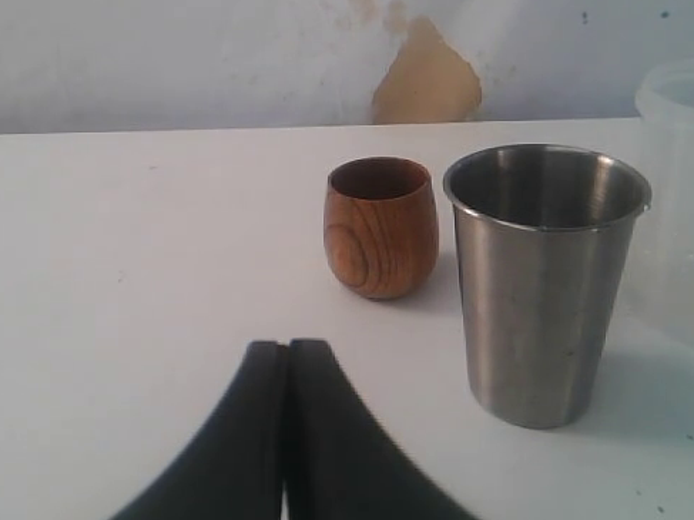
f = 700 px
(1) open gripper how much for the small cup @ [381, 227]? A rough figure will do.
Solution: Something like 0.07 m.
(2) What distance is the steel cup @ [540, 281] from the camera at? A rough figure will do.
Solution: Roughly 0.30 m from the viewpoint.
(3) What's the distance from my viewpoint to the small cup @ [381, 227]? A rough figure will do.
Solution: Around 0.42 m.
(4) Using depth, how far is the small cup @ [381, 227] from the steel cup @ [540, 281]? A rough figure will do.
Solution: Roughly 0.13 m in a straight line.
